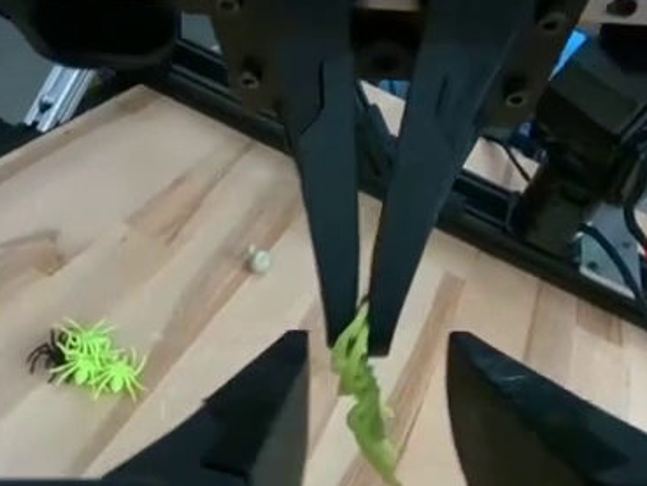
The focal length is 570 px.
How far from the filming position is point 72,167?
1.306 ft

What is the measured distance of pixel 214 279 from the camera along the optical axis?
357 millimetres

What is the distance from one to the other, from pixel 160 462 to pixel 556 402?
0.05m

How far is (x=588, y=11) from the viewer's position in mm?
125

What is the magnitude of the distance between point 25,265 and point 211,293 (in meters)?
0.10

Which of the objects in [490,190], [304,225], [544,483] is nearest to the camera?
[544,483]

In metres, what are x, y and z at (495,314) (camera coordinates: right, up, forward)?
(0.123, -0.051, 0.403)

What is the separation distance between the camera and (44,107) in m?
0.43

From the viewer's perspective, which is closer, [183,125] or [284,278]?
[284,278]

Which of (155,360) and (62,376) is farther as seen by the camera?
(155,360)

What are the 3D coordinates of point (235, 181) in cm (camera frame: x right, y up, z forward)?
(-6.6, 4.6, 43.7)

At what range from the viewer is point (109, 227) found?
14.37 inches

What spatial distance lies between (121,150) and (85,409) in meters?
0.22

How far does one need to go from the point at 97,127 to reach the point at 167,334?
0.666ft

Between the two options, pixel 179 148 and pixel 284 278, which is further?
pixel 179 148

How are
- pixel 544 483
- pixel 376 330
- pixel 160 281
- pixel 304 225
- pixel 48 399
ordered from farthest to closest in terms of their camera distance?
1. pixel 304 225
2. pixel 160 281
3. pixel 48 399
4. pixel 376 330
5. pixel 544 483

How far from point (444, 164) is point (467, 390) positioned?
39 mm

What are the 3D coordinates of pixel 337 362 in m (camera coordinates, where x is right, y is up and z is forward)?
(0.003, -0.021, 0.100)

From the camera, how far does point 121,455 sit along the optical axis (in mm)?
261

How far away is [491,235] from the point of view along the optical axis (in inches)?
17.61

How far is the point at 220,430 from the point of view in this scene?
6.7 centimetres

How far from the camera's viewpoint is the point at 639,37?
144 millimetres

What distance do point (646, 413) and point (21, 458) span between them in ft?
1.21
